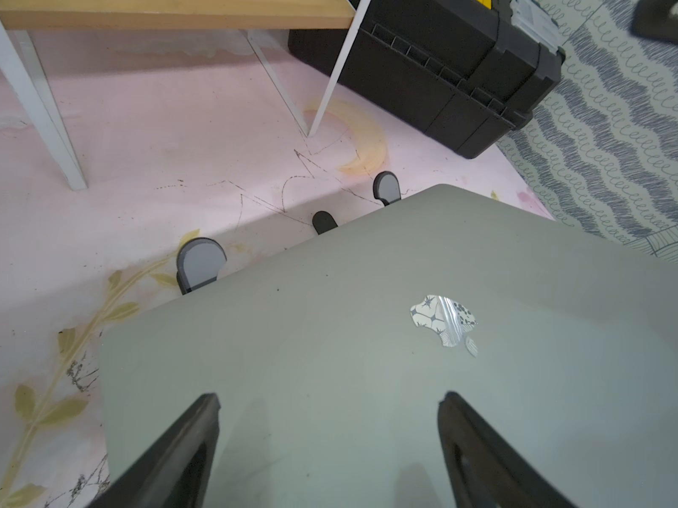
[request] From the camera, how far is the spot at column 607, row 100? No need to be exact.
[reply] Approx. 50 centimeters.
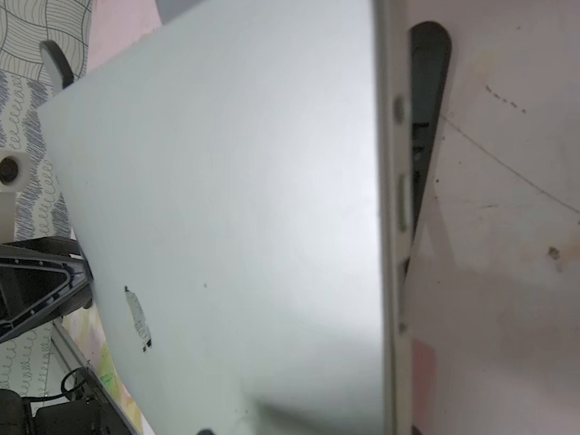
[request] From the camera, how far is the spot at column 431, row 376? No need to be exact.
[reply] Approx. 16 centimeters.
